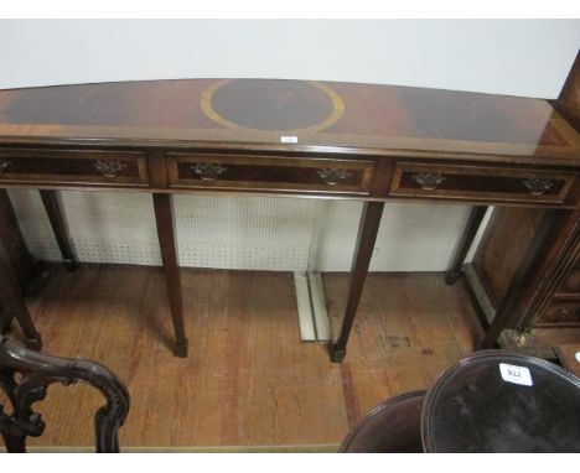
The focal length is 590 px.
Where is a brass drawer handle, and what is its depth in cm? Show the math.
Pixel: (333, 176)
Edge pixels: (319, 175), (351, 175)
Span in pixels = 351 - 319 = 32 px
True span: about 8.8 cm
Distance from the camera = focal length * true span / span in pixels = 590 * 8.8 / 32 = 162.2 cm
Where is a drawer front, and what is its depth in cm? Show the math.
Pixel: (269, 172)
Edge pixels: (170, 170), (371, 177)
Span in pixels = sqrt((371 - 170)^2 + (177 - 170)^2) = 201 px
True span: about 54.2 cm
Distance from the camera = focal length * true span / span in pixels = 590 * 54.2 / 201 = 159.1 cm
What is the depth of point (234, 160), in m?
1.567
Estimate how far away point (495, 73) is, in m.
1.985
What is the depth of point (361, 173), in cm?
161.8
